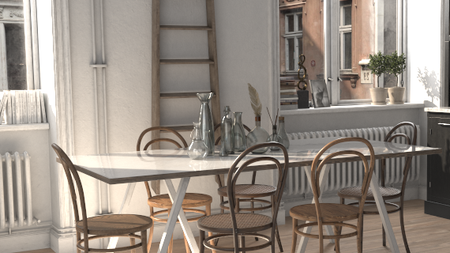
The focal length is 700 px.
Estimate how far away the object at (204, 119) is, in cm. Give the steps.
Edges: (206, 92), (208, 154)
Actual span ≈ 39.4 cm
Apparent span = √((208 − 206)² + (154 − 92)²) = 62 px
Distance = focal length × actual span ÷ apparent span = 700 × 39.4 ÷ 62 = 444.8 cm
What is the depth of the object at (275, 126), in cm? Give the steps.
Edges: (267, 107), (270, 150)
Actual span ≈ 28.4 cm
Apparent span = √((270 − 267)² + (150 − 107)²) = 43 px
Distance = focal length × actual span ÷ apparent span = 700 × 28.4 ÷ 43 = 462.3 cm
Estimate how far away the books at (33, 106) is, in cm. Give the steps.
Edges: (32, 90), (34, 123)
Actual span ≈ 24.8 cm
Apparent span = √((34 − 32)² + (123 − 90)²) = 33 px
Distance = focal length × actual span ÷ apparent span = 700 × 24.8 ÷ 33 = 526.1 cm
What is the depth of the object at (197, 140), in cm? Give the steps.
Edges: (198, 122), (198, 159)
Actual span ≈ 21.8 cm
Apparent span = 159 − 122 = 37 px
Distance = focal length × actual span ÷ apparent span = 700 × 21.8 ÷ 37 = 412.4 cm
